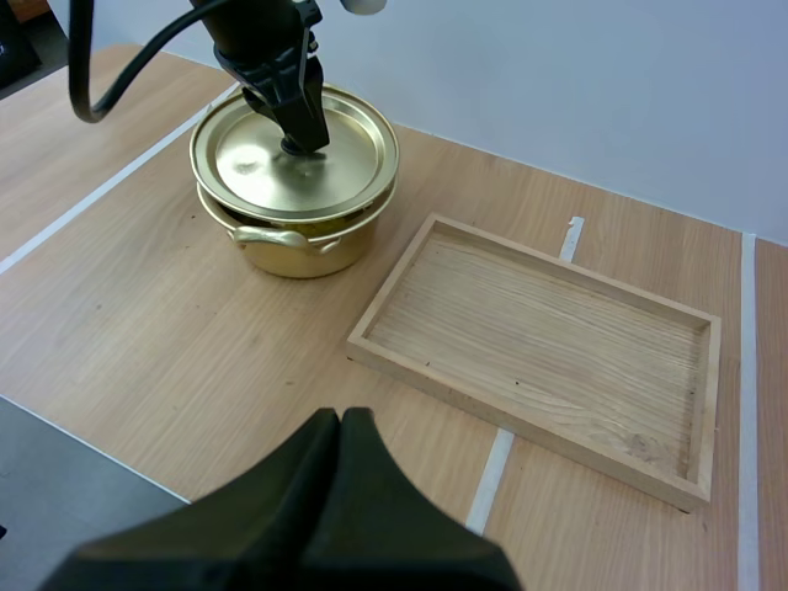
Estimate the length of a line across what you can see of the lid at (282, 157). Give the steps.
Physical size ≈ 16.4 cm
Opposite edges: (192, 166), (396, 146)
Size in the image = √((396 - 192)² + (166 - 146)²) = 205 px
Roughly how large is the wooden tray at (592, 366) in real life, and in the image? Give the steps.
Physical size ≈ 25.9 cm
Opposite edges: (391, 274), (714, 420)
Size in the image = √((714 - 391)² + (420 - 274)²) = 354 px
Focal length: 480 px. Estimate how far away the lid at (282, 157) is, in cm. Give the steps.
Depth = focal length × physical size / size in the image = 480 × 16.4 / 205 = 38.4 cm
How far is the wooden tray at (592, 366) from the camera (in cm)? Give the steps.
Depth = focal length × physical size / size in the image = 480 × 25.9 / 354 = 35.1 cm
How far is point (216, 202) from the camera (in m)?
0.364
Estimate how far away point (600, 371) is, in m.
0.369
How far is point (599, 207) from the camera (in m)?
0.498
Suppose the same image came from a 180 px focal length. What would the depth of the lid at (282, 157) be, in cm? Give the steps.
Depth = focal length × physical size / size in the image = 180 × 16.4 / 205 = 14.4 cm
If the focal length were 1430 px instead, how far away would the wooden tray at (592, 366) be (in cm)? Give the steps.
Depth = focal length × physical size / size in the image = 1430 × 25.9 / 354 = 104.6 cm
